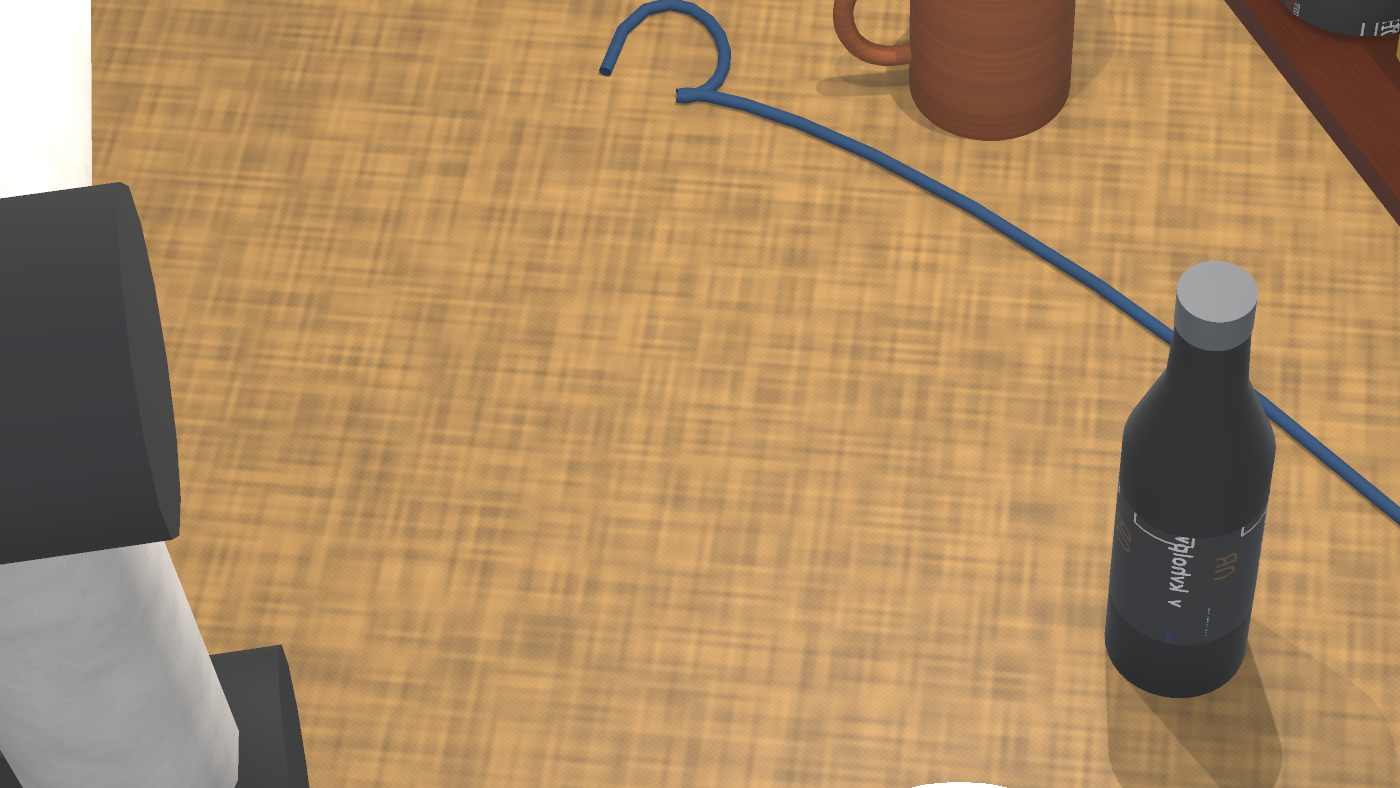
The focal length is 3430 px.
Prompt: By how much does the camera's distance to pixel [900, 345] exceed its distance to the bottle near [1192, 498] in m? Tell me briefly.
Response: Subtracting the depth of the bottle near [1192, 498] from that of pixel [900, 345] gives 0.23 m.

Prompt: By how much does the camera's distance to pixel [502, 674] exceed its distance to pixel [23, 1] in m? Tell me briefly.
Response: Subtracting the depth of pixel [23, 1] from that of pixel [502, 674] gives 0.42 m.

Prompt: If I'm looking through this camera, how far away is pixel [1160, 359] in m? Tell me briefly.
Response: In this image, the depth of pixel [1160, 359] is roughly 1.55 m.

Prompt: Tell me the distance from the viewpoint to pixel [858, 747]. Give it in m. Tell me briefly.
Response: The camera is separated from pixel [858, 747] by 1.43 m.

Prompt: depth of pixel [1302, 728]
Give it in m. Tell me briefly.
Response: The range from the camera to pixel [1302, 728] is 1.43 m.

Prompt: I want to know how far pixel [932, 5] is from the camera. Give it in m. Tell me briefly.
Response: From the viewpoint of this photo, pixel [932, 5] is 1.59 m away.

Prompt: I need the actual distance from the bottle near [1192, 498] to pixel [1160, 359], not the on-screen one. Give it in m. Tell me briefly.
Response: The distance separating the bottle near [1192, 498] and pixel [1160, 359] is roughly 0.23 m.

